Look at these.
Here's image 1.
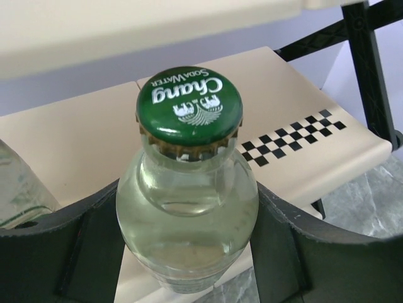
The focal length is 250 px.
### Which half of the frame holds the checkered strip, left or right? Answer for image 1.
right

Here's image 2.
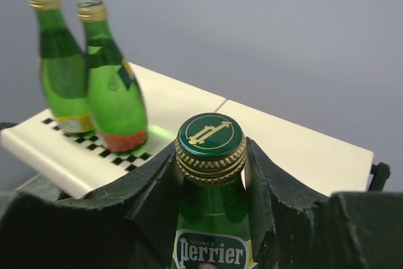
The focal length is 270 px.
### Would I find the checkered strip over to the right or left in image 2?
left

